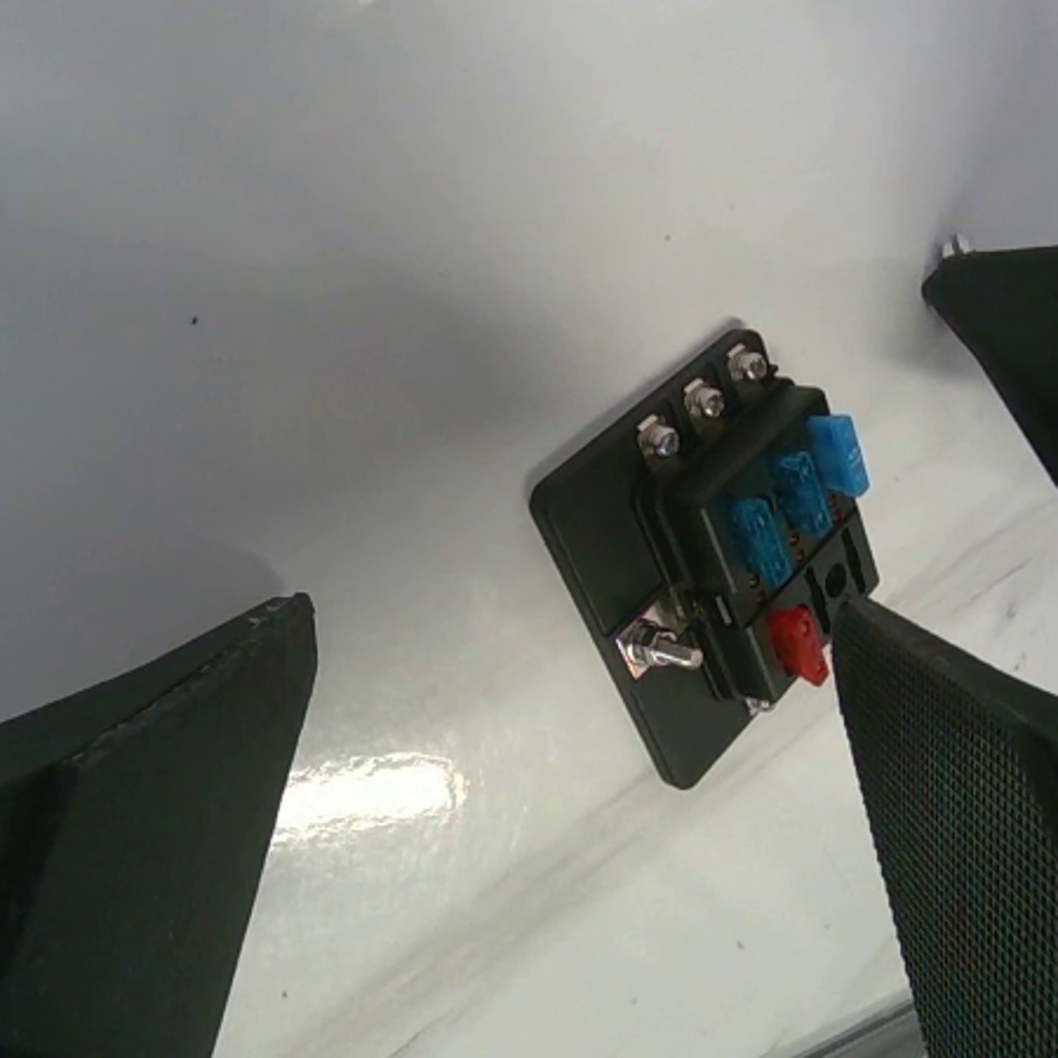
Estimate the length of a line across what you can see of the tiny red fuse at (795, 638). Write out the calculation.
Physical span ≈ 1.7 cm
Edge pixels: (786, 610), (811, 683)
Apparent span = √((811 - 786)² + (683 - 610)²) = 77 px
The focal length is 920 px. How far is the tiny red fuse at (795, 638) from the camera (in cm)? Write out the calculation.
Depth = focal length · physical span / apparent span = 920 · 1.7 / 77 = 20.3 cm
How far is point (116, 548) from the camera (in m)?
0.137
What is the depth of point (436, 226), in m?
0.163
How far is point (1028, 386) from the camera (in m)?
0.234
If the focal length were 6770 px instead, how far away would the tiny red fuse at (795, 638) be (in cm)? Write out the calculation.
Depth = focal length · physical span / apparent span = 6770 · 1.7 / 77 = 149.5 cm
